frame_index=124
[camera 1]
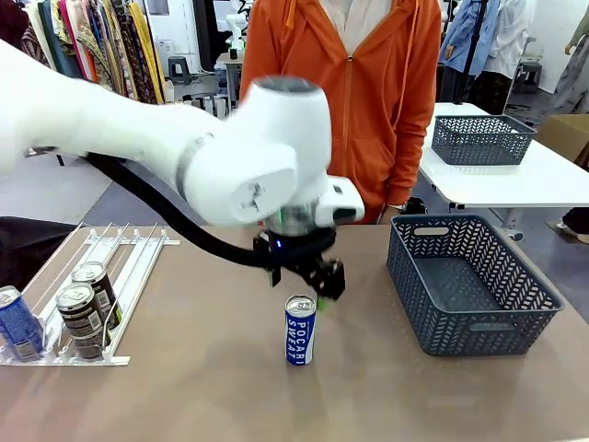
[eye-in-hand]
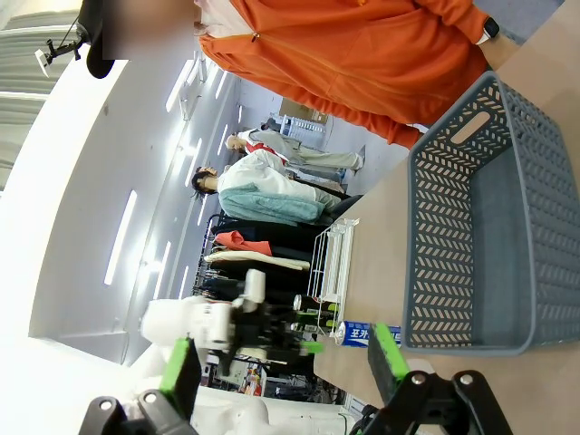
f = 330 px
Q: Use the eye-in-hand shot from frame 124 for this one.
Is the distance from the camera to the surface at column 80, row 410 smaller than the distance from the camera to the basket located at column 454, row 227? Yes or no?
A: no
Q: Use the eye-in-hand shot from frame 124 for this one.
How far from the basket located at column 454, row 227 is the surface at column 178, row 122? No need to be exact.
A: ~3998 millimetres
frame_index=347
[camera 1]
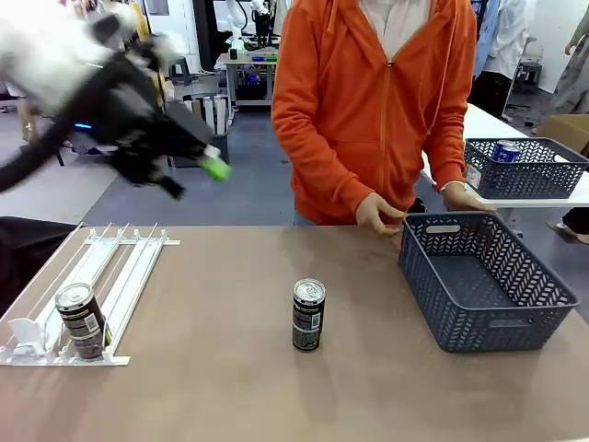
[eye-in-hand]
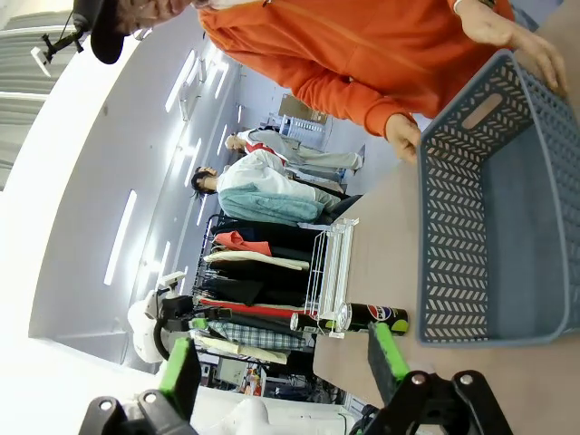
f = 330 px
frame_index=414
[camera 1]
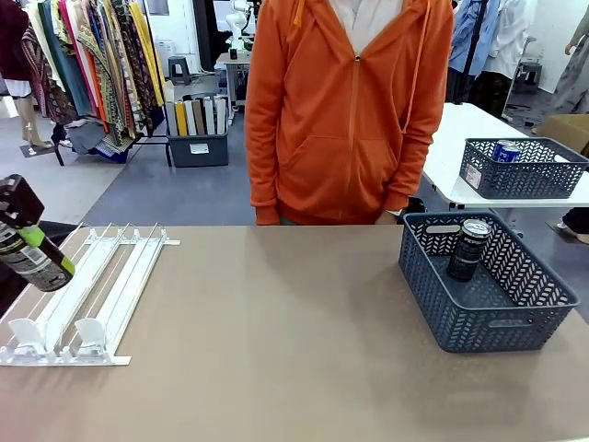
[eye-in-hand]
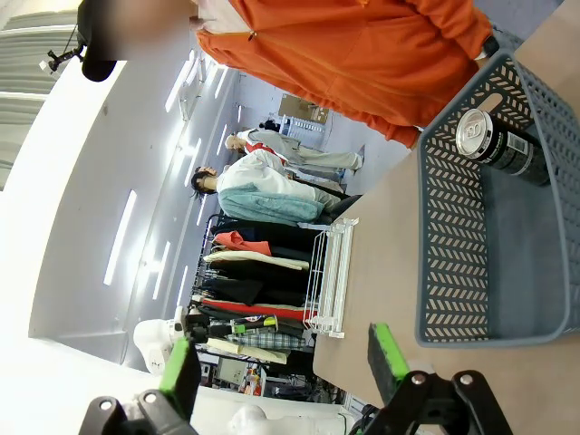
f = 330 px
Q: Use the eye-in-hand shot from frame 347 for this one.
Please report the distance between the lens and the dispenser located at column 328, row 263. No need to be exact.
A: ~1241 millimetres
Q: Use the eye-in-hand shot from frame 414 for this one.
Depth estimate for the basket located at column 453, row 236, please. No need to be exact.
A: ~436 millimetres
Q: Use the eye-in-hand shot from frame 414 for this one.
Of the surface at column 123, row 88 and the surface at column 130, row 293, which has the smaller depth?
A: the surface at column 123, row 88
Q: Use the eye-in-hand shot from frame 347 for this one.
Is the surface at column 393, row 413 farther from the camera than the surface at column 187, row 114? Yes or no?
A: no
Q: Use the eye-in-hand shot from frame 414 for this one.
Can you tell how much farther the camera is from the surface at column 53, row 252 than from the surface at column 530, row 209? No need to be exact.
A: ~1614 millimetres
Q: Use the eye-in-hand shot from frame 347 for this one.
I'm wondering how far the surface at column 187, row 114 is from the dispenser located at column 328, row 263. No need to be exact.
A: ~3547 millimetres
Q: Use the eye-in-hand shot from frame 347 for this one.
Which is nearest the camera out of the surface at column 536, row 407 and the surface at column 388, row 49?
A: the surface at column 536, row 407
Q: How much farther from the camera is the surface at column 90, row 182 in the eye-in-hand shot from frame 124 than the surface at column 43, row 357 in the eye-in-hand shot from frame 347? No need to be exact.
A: 1016 millimetres
